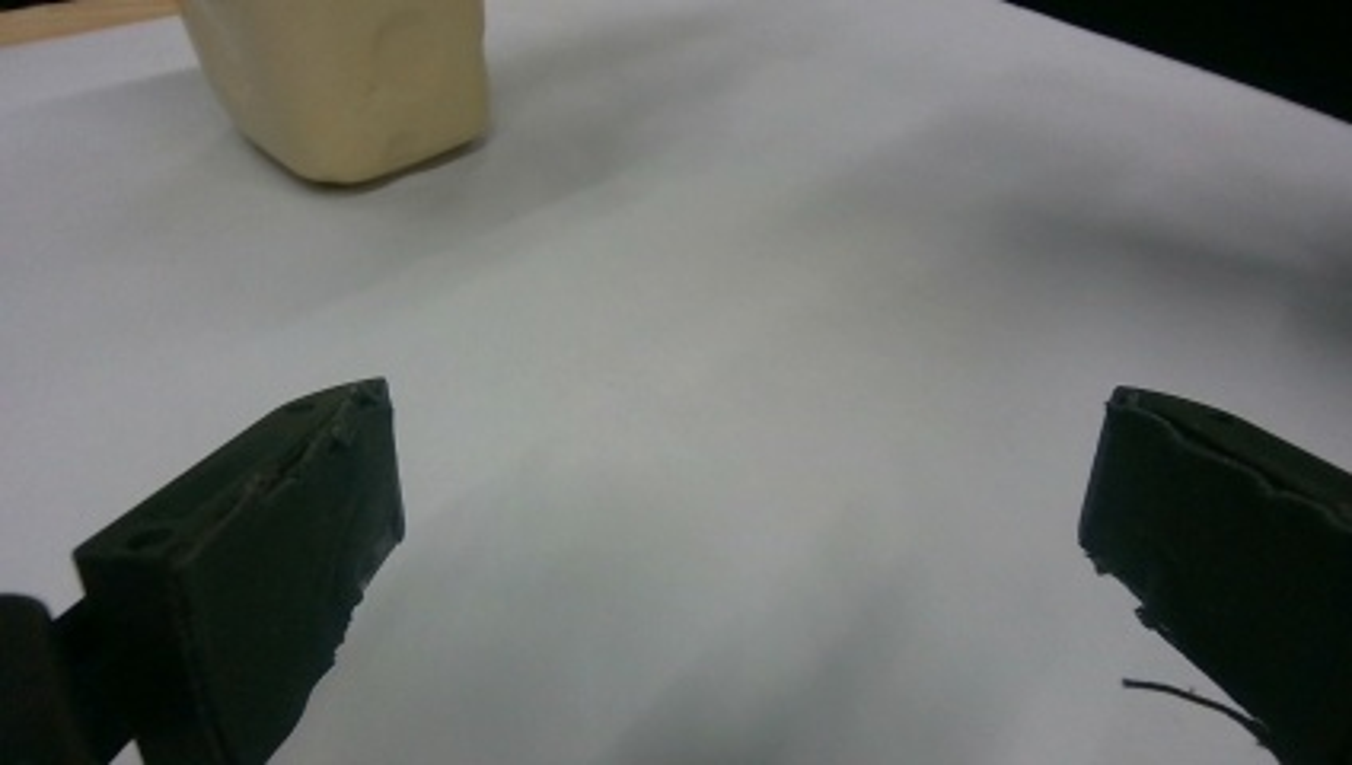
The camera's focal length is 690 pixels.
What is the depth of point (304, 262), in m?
0.228
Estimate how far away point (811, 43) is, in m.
0.400
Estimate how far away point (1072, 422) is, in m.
0.216
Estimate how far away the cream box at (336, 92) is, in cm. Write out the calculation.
Physical span ≈ 9.6 cm
Opposite edges: (215, 92), (486, 92)
Span in pixels = 486 - 215 = 271 px
Distance from the camera = focal length * physical span / span in pixels = 690 * 9.6 / 271 = 24.4 cm
